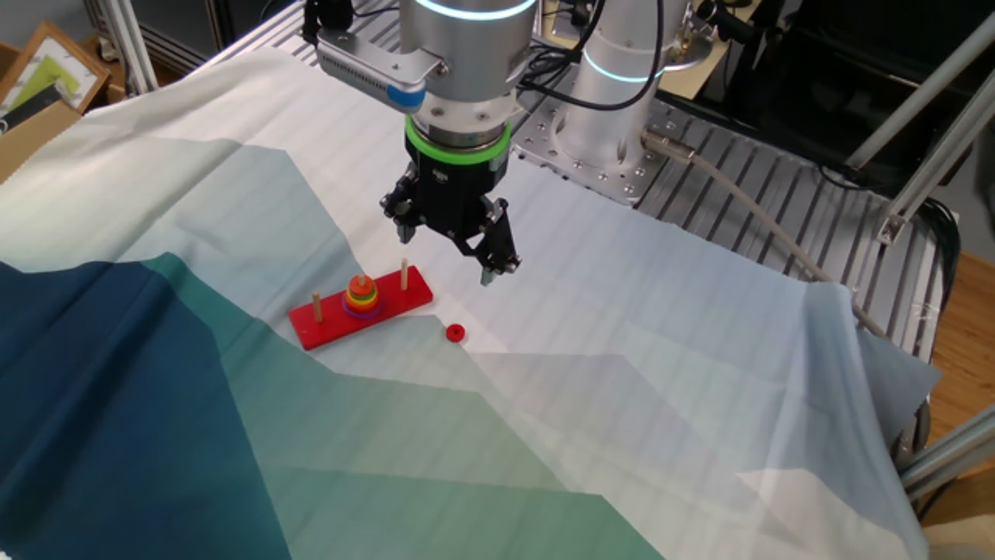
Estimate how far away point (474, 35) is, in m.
0.479
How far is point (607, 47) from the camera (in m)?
0.994
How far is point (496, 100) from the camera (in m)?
0.525
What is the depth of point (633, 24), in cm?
95.0
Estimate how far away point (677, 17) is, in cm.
95.4
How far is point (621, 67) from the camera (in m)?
1.004
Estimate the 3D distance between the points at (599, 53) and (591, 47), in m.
0.020
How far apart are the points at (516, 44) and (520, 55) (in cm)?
1.3
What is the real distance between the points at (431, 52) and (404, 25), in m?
0.029
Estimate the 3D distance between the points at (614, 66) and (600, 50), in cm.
3.0
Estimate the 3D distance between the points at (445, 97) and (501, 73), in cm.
4.4
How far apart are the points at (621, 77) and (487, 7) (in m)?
0.601
